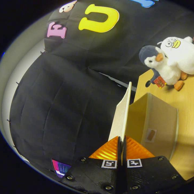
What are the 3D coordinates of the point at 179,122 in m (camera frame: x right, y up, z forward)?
(0.278, -0.104, 0.193)

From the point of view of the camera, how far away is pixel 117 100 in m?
0.940

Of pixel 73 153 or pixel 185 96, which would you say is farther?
pixel 73 153

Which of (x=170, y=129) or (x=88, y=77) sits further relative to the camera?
(x=88, y=77)

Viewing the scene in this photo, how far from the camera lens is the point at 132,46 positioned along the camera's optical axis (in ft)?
1.612

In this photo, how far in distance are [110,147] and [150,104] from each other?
6.09 inches

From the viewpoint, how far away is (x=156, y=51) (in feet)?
0.675

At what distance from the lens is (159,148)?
15.4 cm

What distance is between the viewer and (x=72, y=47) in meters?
0.756

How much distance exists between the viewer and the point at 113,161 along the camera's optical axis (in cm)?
6.2

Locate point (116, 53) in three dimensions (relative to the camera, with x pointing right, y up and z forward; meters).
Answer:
(0.137, 0.409, 0.634)

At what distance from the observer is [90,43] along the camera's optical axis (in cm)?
63.4

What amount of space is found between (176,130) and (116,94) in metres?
0.781

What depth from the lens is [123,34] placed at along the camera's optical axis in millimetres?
435

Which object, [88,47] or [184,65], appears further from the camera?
[88,47]

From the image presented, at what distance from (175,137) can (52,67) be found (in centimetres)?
125.4

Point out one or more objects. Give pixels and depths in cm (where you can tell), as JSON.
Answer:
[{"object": "tan cardboard storage box", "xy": [155, 122]}, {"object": "white duck", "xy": [184, 55], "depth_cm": 13.9}, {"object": "penguin", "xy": [159, 67], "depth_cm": 23.9}]

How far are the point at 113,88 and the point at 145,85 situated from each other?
44.8 centimetres
